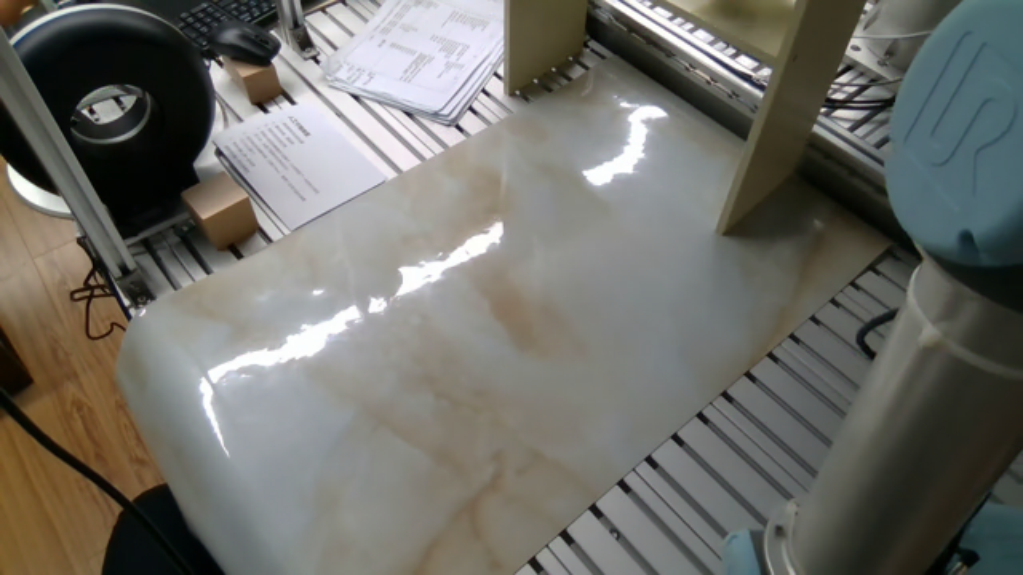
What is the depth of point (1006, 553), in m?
0.538
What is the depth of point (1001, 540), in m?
0.544
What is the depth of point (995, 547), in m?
0.540
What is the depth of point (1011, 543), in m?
0.544
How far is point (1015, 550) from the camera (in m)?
0.541
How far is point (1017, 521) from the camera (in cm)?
55.6
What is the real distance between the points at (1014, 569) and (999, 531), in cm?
2.8
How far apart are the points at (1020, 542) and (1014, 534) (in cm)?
0.6
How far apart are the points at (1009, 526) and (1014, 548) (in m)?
0.018
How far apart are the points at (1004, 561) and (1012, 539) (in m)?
0.022
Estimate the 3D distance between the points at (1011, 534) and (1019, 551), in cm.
1.3
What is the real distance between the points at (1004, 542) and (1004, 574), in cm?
2.6
